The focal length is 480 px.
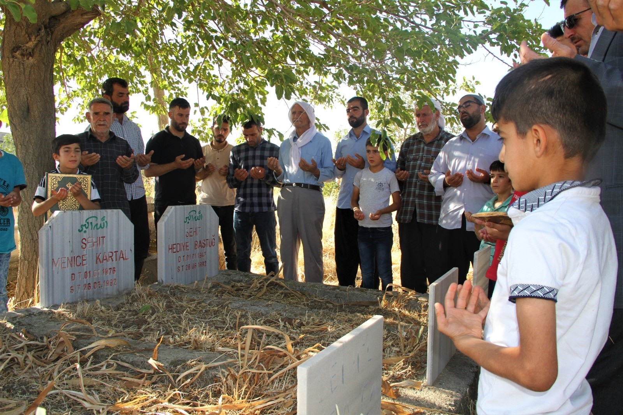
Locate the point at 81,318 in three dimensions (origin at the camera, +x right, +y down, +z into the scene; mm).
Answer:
(-1532, 739, 3178)

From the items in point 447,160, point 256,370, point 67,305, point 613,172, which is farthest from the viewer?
point 447,160

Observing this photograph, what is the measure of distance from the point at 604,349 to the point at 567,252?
817mm

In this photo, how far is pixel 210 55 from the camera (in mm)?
5016

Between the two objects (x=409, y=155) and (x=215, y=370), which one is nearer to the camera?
(x=215, y=370)

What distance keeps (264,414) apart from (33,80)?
433 cm

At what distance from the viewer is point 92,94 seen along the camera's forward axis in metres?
6.88

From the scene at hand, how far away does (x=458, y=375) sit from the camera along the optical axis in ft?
8.02

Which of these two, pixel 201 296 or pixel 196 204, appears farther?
pixel 196 204

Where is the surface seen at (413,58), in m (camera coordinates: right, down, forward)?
(0.70, -1.02, 3.28)

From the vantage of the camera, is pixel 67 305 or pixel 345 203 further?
pixel 345 203

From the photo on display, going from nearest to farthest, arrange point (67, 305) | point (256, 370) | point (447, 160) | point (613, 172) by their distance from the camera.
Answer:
point (613, 172)
point (256, 370)
point (67, 305)
point (447, 160)

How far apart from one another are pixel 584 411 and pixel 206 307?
2.85 m

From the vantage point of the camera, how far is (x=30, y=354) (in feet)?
8.38

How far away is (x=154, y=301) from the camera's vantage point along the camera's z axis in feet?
12.0

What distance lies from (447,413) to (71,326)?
2.28 m

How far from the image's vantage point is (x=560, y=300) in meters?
1.04

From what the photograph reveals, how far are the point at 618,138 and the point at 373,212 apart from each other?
11.0ft

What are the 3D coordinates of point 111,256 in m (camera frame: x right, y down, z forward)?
(-1.64, 0.40, 3.91)

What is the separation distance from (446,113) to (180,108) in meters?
3.04

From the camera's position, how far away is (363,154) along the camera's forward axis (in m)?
5.34

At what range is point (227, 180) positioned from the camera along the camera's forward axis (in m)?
5.63

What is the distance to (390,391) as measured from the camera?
214 cm
